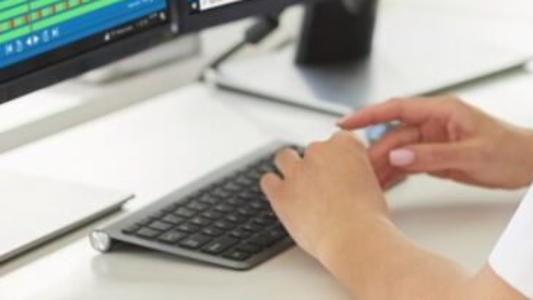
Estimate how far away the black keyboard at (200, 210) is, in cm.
286.7
